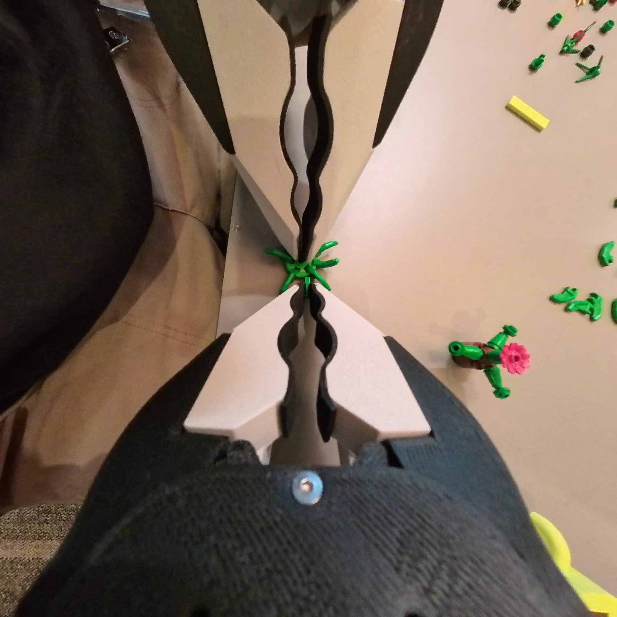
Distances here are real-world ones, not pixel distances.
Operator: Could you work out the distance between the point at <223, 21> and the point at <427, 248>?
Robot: 146 mm
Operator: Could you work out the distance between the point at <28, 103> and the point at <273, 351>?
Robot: 155 mm
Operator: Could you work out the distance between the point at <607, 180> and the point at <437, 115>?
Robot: 136 mm
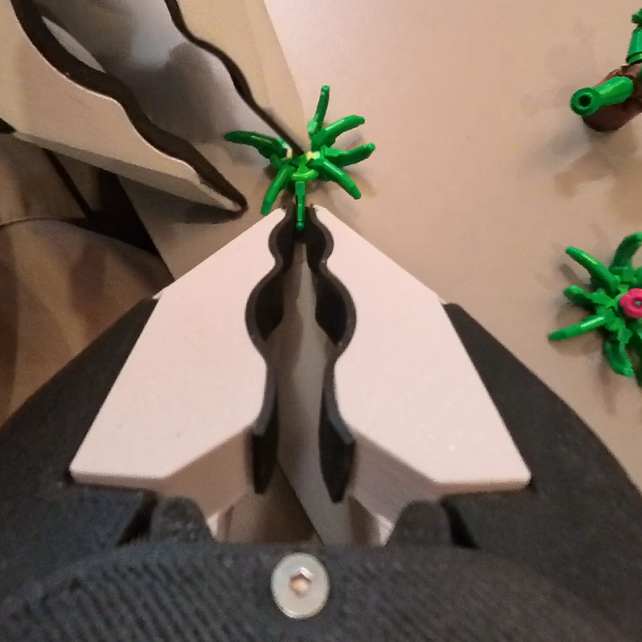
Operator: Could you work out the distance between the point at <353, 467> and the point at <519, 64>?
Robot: 150 mm
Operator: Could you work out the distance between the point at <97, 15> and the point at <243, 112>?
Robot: 65 mm
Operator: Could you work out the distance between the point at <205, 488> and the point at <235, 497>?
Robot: 8 mm
